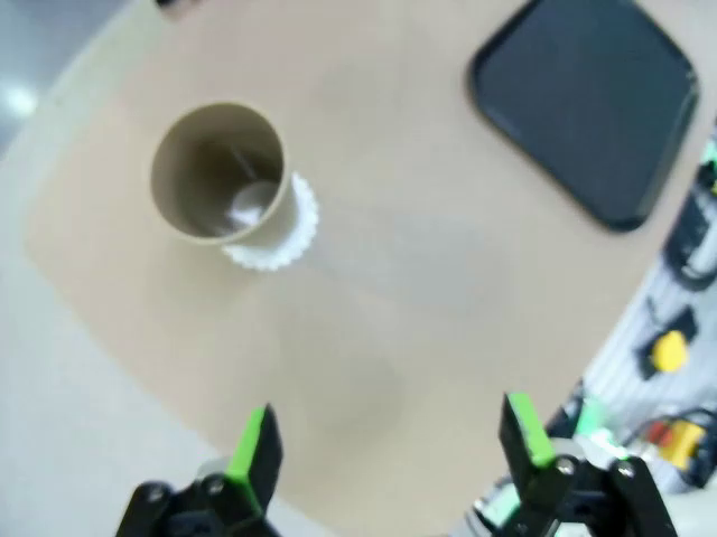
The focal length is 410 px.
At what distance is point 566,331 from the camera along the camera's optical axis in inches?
15.21

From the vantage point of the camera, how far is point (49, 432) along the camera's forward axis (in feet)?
1.588

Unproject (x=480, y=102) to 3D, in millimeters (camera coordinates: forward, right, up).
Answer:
(373, 121, 173)

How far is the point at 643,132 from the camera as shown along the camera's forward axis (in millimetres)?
392

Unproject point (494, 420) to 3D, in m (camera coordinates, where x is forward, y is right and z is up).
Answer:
(0.383, 0.138, -0.147)

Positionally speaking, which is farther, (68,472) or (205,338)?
(68,472)

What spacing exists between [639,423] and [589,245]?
372 millimetres

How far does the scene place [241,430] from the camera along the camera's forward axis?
0.374 meters

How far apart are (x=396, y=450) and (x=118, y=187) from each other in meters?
0.392

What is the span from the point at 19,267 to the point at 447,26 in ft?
2.263

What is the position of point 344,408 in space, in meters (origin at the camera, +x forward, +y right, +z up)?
(0.378, -0.014, -0.128)

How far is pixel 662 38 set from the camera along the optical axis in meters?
0.394

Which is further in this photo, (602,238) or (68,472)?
(68,472)

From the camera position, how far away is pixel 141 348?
1.226ft

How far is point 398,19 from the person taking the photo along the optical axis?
0.386 metres

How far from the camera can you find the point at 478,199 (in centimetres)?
38.5

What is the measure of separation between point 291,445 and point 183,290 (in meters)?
0.185

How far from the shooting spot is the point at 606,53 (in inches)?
15.49

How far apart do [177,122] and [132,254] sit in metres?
0.210

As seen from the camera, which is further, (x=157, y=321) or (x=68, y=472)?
(x=68, y=472)

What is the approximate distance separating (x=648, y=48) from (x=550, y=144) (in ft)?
0.861
